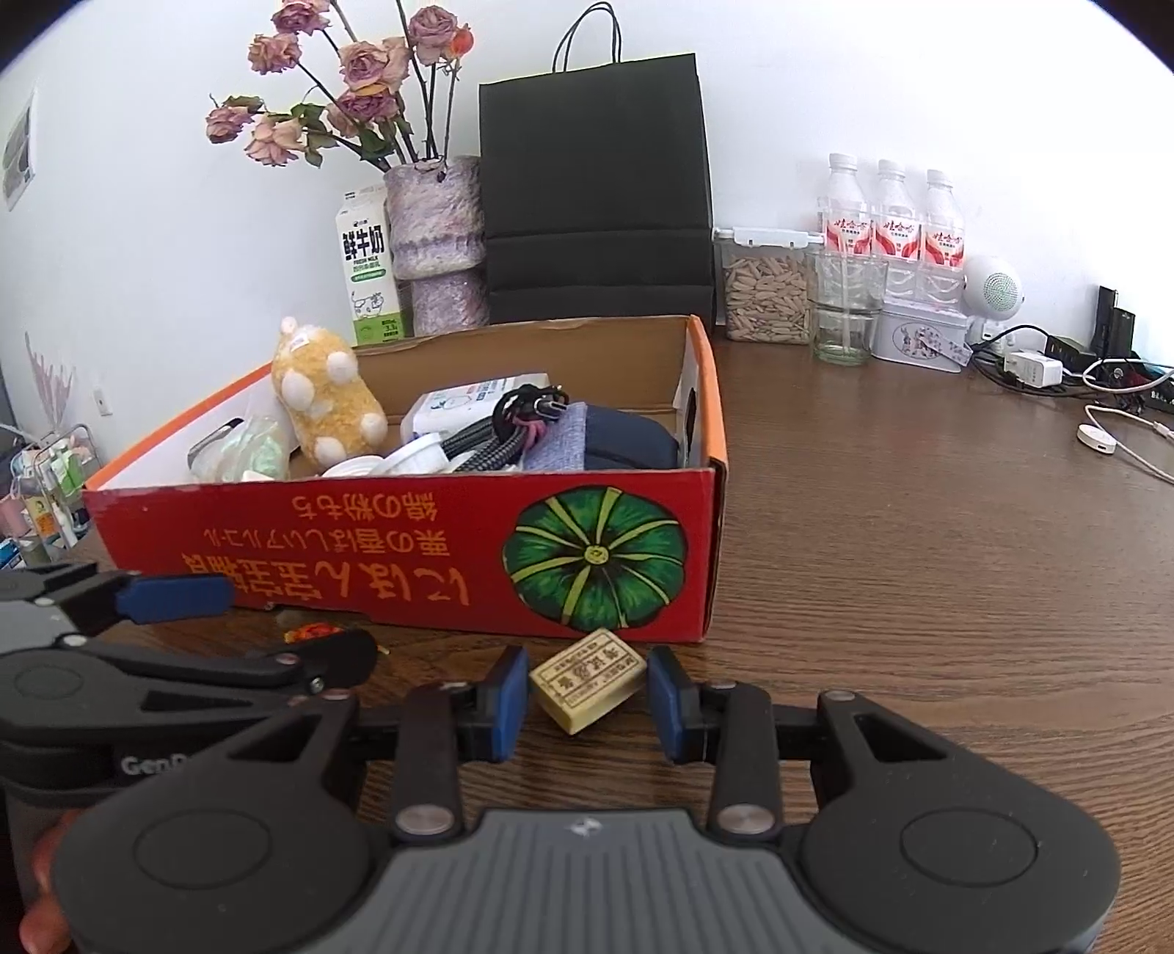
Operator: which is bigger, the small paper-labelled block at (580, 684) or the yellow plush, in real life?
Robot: The yellow plush.
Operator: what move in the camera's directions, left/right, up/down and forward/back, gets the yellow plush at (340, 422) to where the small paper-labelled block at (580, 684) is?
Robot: Right: 154 millimetres / down: 111 millimetres / back: 166 millimetres.
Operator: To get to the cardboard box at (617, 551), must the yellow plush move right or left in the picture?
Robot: Right.
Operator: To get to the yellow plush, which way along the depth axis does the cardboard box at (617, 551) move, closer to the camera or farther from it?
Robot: Farther.
